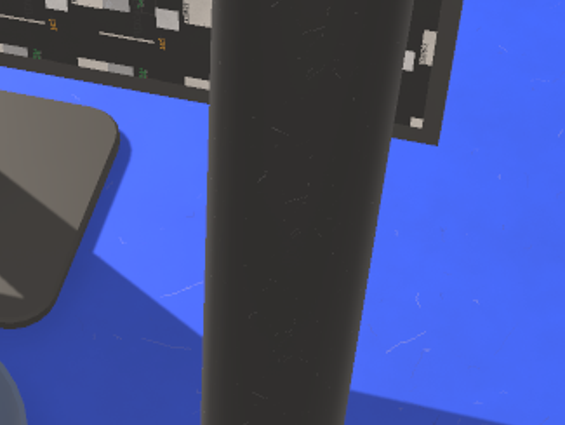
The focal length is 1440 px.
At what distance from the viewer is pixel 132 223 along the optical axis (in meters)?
0.84

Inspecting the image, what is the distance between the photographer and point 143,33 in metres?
0.71

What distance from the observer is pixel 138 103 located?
0.90m

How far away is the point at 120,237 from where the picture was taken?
0.83 metres

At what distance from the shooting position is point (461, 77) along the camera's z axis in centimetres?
92.7

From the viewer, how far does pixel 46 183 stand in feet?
2.77

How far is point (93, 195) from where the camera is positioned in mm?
842

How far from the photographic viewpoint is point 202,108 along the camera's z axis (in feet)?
2.96

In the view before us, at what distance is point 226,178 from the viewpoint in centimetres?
35.0
